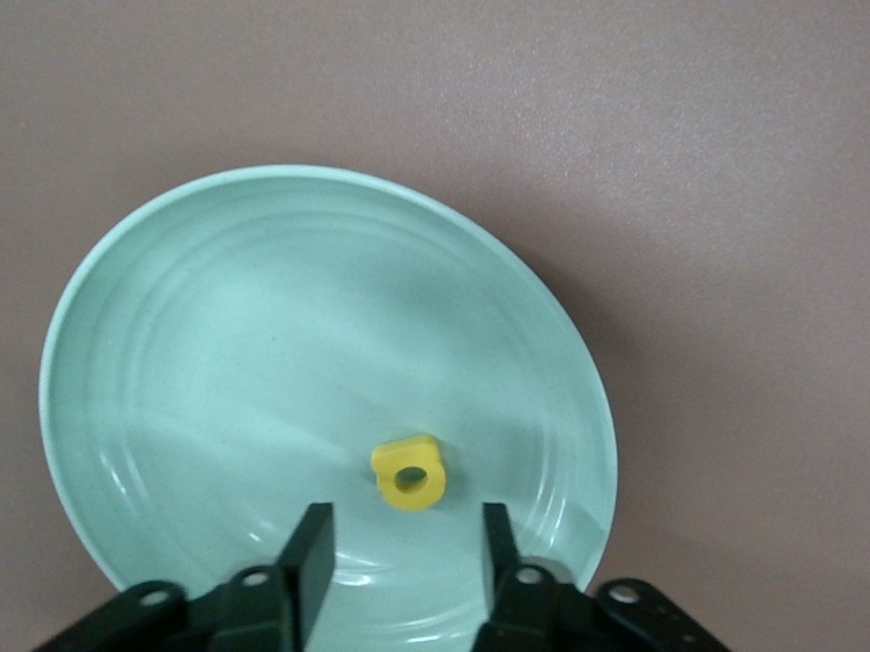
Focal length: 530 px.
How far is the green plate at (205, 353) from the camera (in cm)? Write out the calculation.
Real size ~ 18.9 cm
Edges: (40, 408), (608, 408)
Apparent size = 608 - 40 = 568 px
Depth = focal length * real size / apparent size = 530 * 18.9 / 568 = 17.6 cm
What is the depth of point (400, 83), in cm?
16.2
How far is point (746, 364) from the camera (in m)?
0.17
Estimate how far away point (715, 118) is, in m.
0.15
